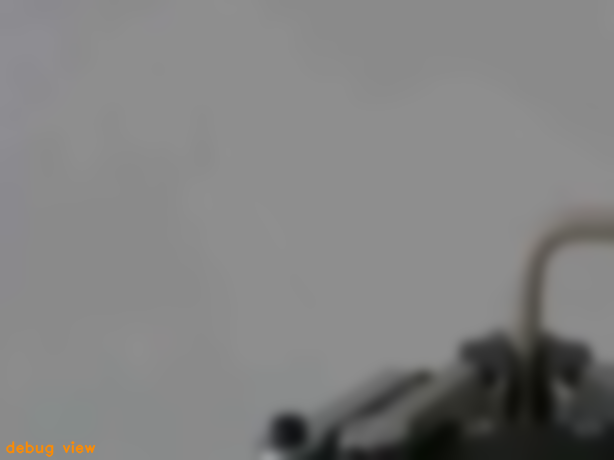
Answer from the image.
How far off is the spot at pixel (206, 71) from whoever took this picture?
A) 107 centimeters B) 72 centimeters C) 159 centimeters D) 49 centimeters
D)
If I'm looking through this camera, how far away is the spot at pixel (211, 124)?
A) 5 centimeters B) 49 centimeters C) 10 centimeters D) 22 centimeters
B)
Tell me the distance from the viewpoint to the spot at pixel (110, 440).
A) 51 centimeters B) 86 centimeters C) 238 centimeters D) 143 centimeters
A)
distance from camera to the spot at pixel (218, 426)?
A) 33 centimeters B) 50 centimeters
B)
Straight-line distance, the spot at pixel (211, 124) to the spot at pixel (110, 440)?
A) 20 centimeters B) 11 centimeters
A)
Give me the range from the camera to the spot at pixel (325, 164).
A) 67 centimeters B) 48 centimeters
B)
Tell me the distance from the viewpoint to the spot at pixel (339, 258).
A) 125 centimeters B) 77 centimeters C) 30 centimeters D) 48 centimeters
D)
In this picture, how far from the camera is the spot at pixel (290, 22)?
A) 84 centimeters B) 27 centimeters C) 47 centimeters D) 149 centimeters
C)
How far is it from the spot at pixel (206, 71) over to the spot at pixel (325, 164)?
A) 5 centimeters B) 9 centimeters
B)
